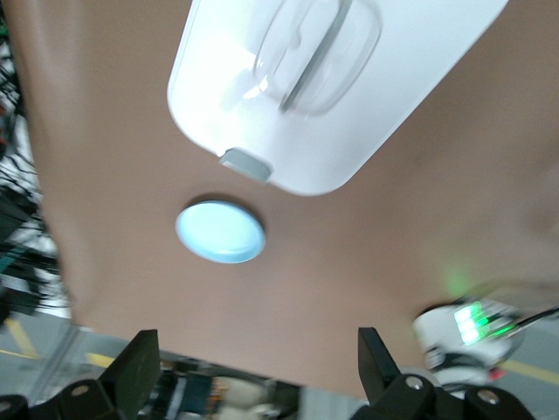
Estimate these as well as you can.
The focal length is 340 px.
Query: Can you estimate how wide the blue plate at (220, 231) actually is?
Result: 202 millimetres
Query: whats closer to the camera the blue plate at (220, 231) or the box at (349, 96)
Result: the box
